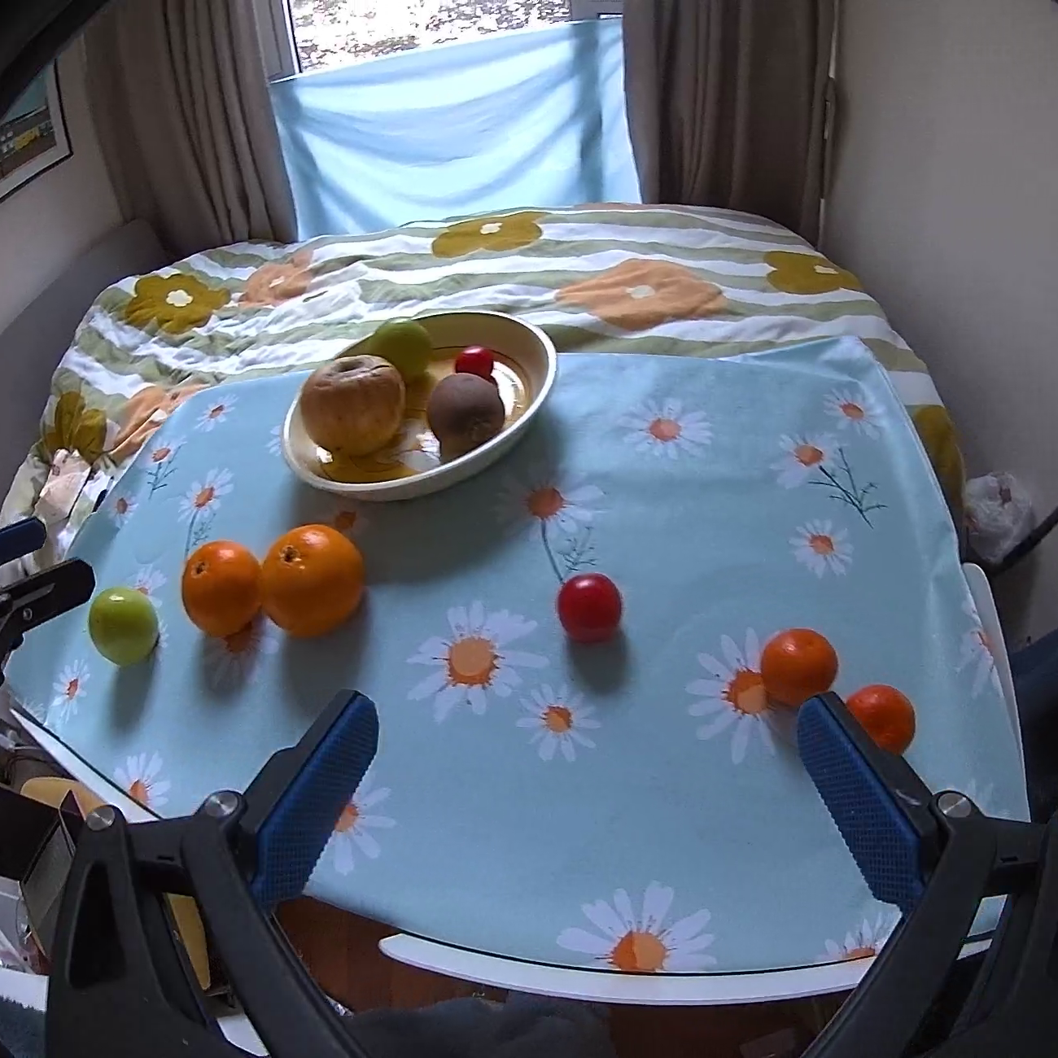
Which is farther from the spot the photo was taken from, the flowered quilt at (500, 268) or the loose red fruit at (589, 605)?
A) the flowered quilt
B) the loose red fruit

A)

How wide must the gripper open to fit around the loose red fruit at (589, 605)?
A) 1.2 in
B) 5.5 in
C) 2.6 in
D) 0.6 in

A)

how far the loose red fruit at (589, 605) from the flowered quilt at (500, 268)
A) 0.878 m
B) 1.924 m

A)

